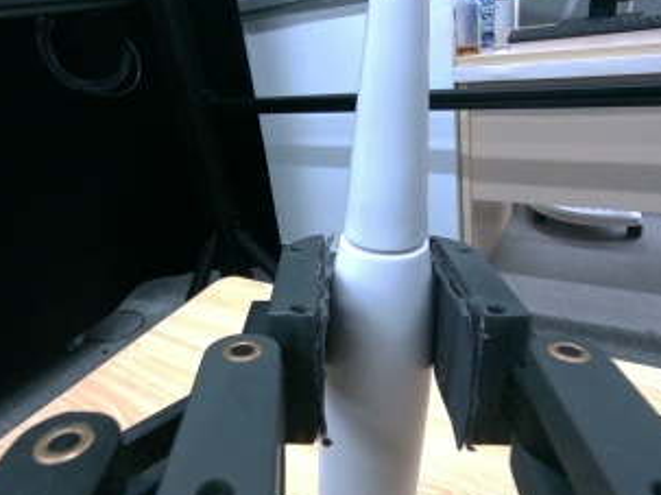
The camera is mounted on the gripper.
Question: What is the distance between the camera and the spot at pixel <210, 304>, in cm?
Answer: roughly 59.1 centimetres

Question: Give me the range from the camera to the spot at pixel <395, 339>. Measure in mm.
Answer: roughly 92 millimetres

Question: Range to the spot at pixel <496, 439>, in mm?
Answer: roughly 79 millimetres

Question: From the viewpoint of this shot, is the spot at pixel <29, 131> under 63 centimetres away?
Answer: no

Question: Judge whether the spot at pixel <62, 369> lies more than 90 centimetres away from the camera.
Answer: yes

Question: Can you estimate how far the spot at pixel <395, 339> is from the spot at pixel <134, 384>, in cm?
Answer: roughly 45.4 centimetres

